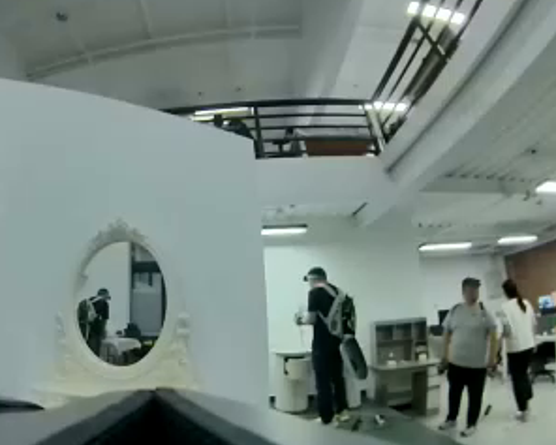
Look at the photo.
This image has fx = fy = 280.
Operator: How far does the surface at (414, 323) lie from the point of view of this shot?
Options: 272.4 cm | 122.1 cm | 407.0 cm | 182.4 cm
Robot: 407.0 cm
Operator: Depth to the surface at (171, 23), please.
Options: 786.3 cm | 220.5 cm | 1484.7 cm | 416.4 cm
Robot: 416.4 cm
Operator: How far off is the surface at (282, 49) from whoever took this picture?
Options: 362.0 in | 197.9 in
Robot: 197.9 in
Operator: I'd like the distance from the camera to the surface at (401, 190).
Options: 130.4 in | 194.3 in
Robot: 130.4 in
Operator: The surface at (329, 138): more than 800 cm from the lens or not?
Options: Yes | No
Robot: No
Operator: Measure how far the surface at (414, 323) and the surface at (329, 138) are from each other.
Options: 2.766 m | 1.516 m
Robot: 2.766 m
